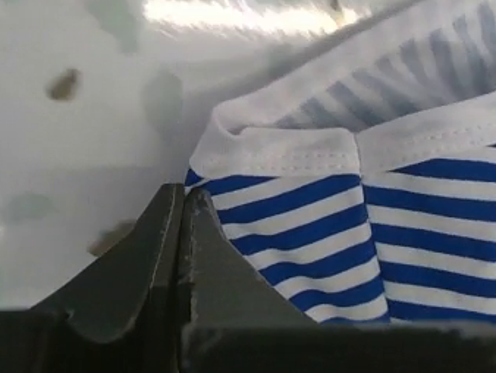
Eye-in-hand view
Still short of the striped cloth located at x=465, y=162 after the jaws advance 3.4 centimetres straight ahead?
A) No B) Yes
A

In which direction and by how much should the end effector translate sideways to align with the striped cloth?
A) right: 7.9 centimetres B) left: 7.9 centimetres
A

